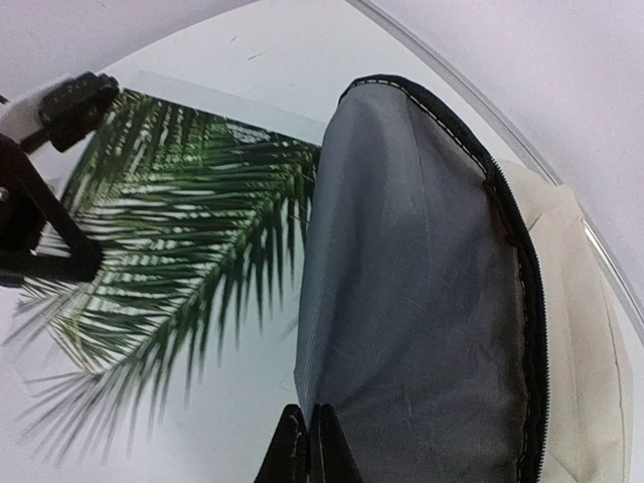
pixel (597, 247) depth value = 30.4 centimeters
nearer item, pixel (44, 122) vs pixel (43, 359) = pixel (44, 122)
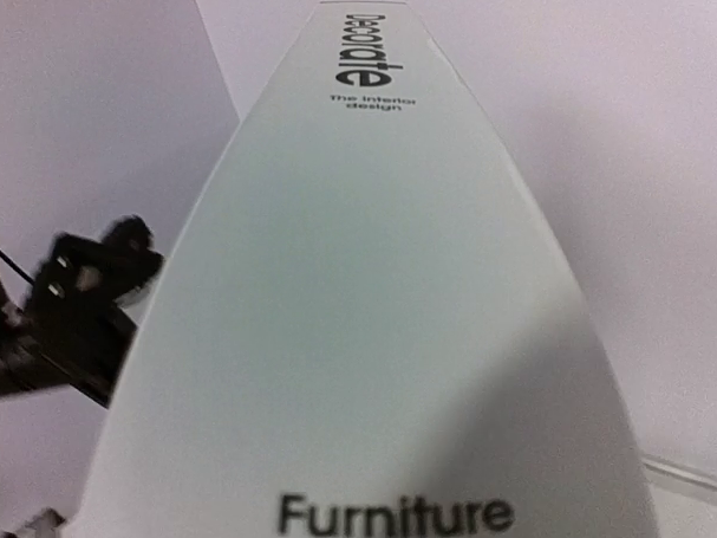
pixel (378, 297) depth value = 6.2 centimeters
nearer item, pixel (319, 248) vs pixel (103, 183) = pixel (319, 248)
